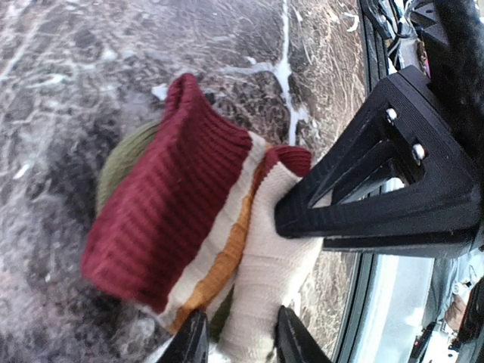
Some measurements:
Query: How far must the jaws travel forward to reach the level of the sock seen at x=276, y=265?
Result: 0.5 in
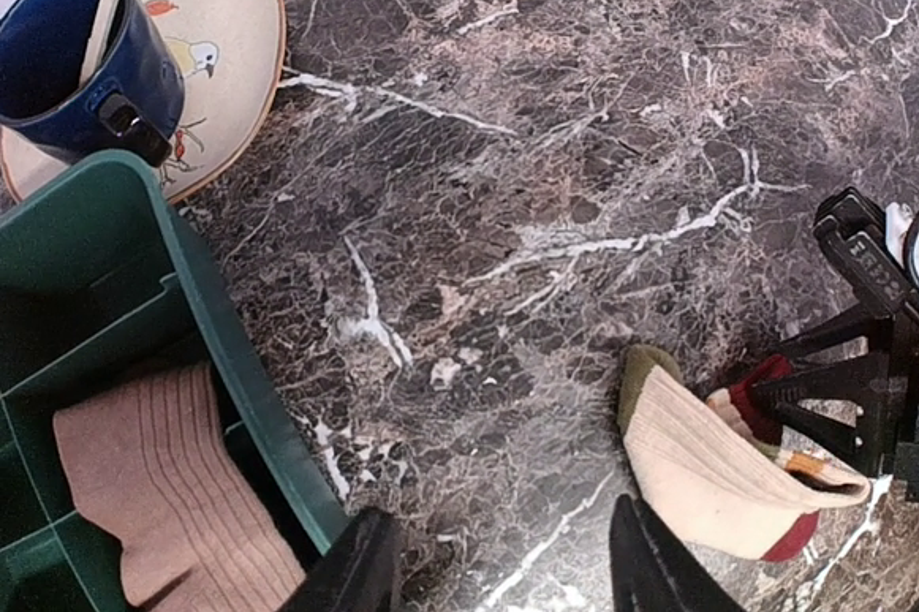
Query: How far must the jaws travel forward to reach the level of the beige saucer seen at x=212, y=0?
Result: 10.0 in
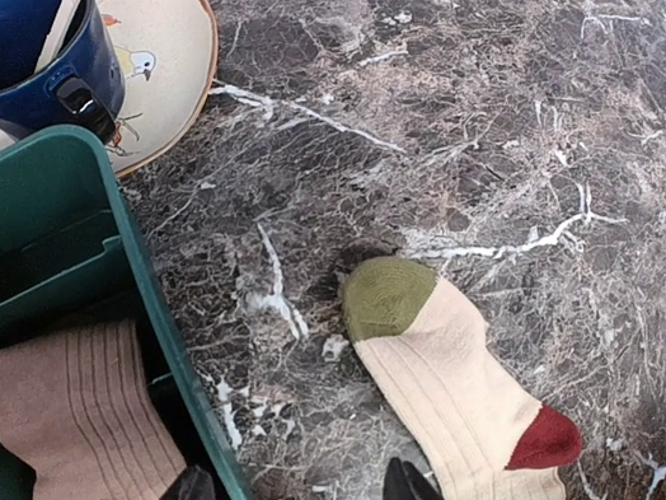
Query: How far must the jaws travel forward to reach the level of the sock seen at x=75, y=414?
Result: 2.2 in
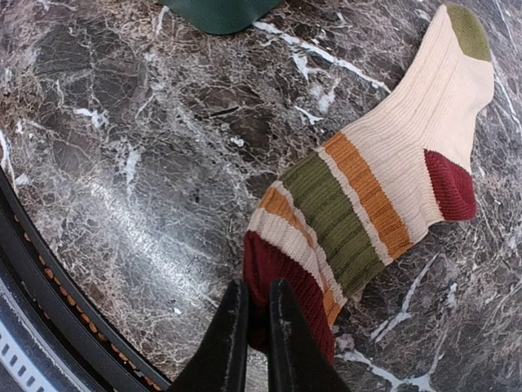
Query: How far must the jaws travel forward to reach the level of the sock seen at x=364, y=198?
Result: 2.8 in
